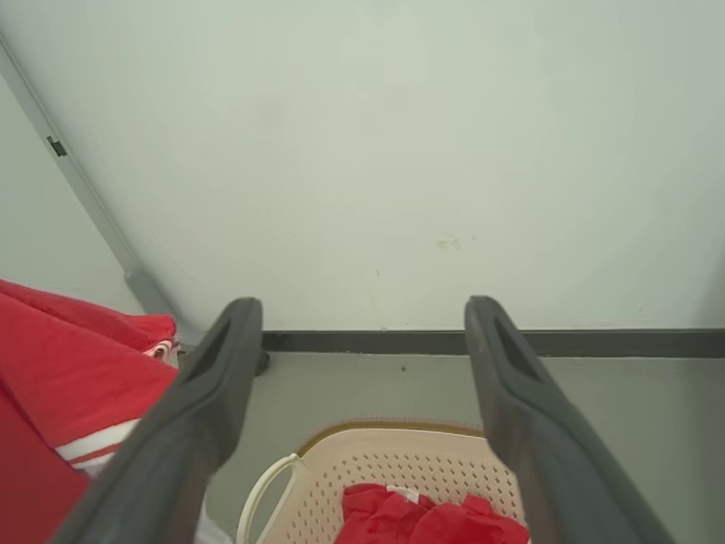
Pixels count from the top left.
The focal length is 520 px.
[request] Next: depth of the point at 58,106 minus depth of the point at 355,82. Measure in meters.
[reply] ~0.224 m.
